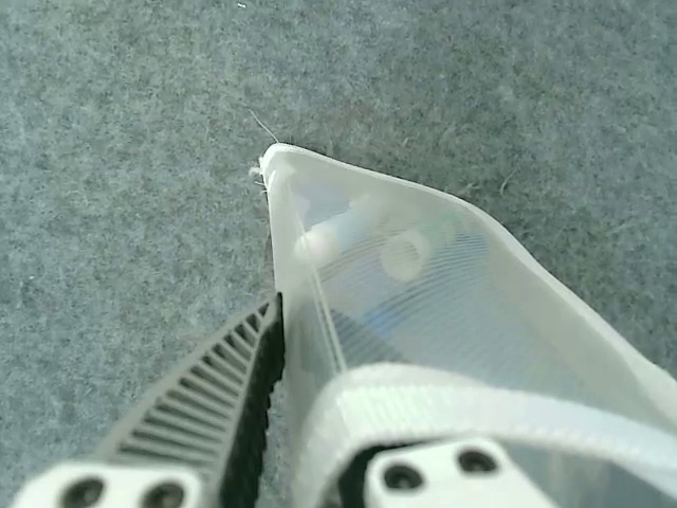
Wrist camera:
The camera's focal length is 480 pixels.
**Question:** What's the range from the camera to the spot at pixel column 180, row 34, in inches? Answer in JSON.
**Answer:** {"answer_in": 10.1}

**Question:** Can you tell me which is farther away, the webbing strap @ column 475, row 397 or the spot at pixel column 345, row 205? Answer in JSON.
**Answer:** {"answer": "spot at pixel column 345, row 205"}

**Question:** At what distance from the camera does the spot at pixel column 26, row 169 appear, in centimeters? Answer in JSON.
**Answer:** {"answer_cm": 24.5}

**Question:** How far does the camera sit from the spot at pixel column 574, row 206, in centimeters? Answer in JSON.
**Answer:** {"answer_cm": 30.2}

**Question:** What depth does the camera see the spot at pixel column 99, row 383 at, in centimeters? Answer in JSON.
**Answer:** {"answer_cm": 25.3}

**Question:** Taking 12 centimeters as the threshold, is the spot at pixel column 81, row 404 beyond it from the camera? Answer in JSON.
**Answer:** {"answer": true}

